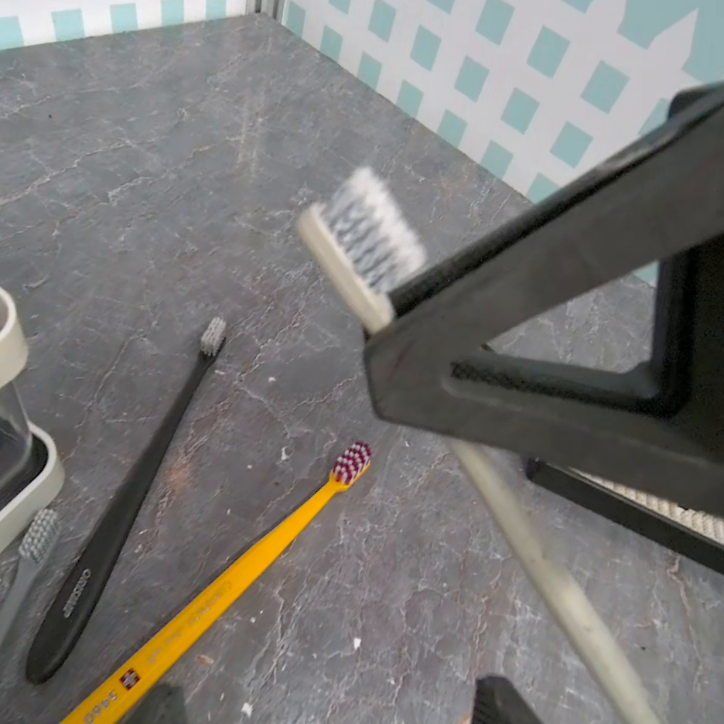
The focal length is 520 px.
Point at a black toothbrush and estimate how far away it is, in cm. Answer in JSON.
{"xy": [65, 620], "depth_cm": 20.1}
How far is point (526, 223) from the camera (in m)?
0.09
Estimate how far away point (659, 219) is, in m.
0.07
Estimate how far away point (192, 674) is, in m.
0.21
